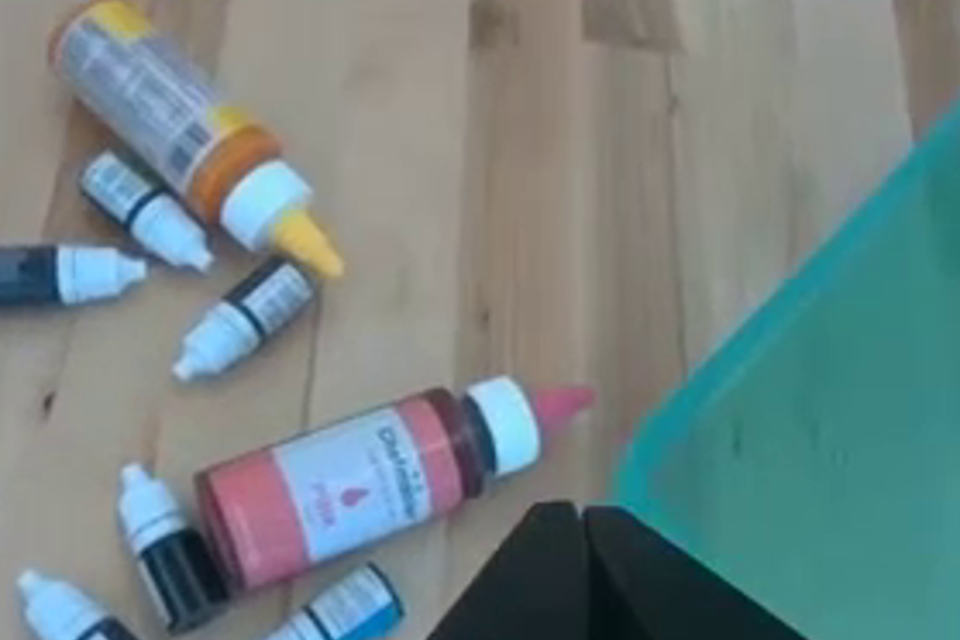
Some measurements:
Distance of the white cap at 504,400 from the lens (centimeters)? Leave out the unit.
32.6
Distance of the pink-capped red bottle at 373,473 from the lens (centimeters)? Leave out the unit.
30.6
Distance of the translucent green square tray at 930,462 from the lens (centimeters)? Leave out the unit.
37.4
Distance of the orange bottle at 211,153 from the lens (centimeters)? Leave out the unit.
34.1
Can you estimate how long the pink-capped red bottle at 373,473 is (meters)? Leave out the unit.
0.122
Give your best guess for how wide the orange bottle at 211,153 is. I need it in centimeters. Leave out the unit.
3.1
